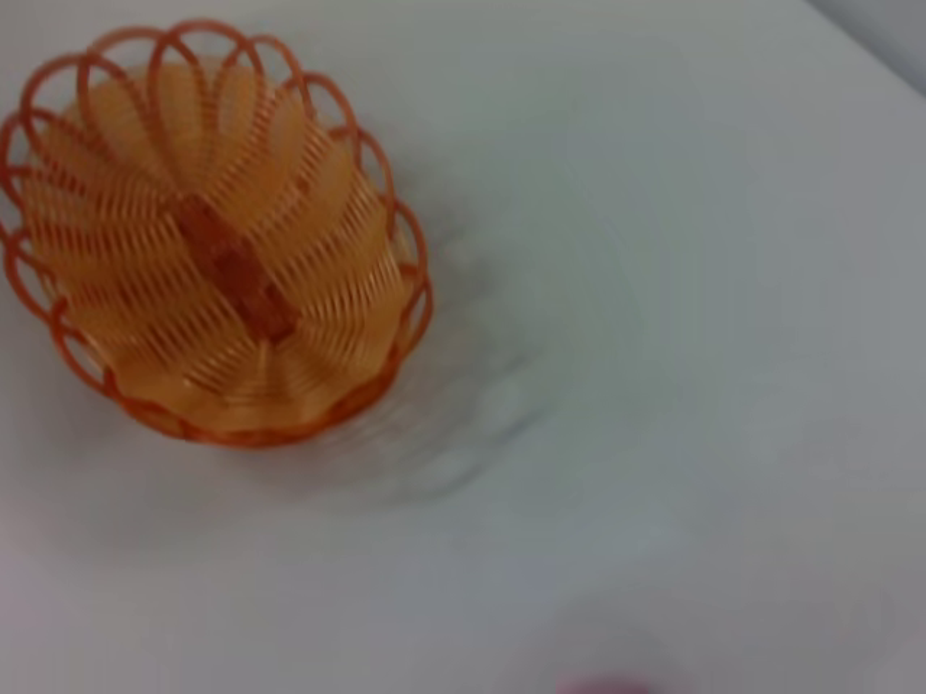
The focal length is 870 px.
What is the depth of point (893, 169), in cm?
34.7
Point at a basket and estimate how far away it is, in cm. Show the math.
Pixel: (233, 285)
Opposite edges: (39, 319), (381, 148)
Span in pixels = √((381 − 39)² + (319 − 148)²) = 382 px
Physical span ≈ 13.7 cm
Distance = focal length × physical span / span in pixels = 870 × 13.7 / 382 = 31.2 cm
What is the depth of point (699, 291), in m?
0.323
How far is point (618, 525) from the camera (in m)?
0.283
